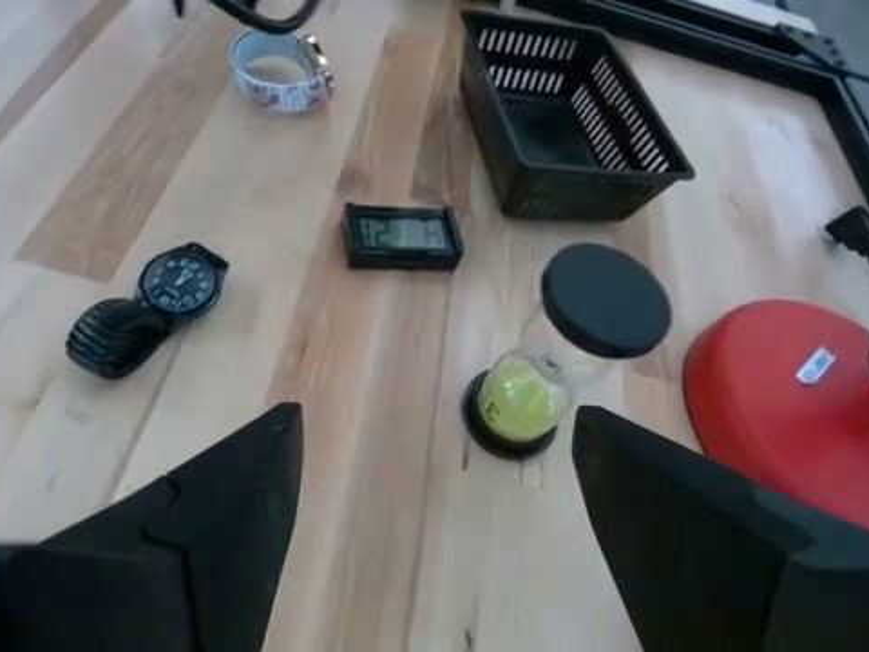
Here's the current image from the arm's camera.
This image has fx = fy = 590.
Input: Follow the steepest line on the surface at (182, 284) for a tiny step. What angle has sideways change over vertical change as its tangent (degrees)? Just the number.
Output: 80
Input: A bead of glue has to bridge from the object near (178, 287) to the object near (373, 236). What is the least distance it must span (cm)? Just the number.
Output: 6.3
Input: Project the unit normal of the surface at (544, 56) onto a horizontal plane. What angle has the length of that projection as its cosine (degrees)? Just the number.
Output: 11
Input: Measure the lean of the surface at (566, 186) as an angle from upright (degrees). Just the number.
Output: 12
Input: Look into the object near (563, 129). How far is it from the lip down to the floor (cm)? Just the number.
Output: 4.9
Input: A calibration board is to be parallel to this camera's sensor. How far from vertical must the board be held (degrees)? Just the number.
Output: 52
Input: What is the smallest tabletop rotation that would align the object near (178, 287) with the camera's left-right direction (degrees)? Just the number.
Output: 63
